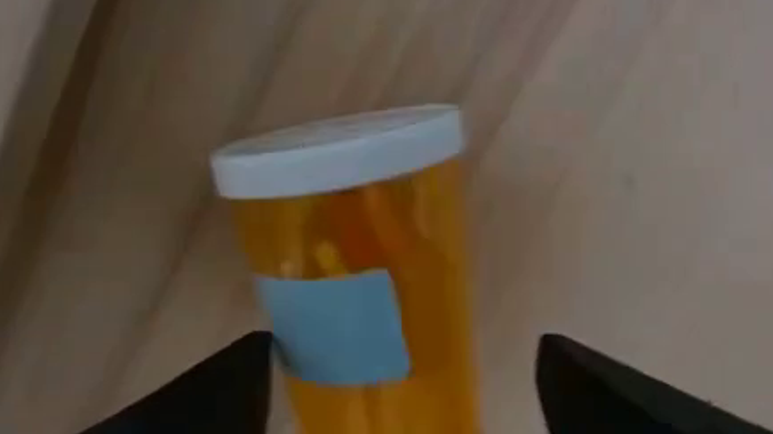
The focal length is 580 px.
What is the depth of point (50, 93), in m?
0.11
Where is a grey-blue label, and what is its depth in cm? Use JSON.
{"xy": [336, 319], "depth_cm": 9.4}
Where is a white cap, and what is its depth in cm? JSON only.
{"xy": [349, 152], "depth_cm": 8.5}
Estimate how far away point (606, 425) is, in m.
0.08
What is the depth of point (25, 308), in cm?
13.2
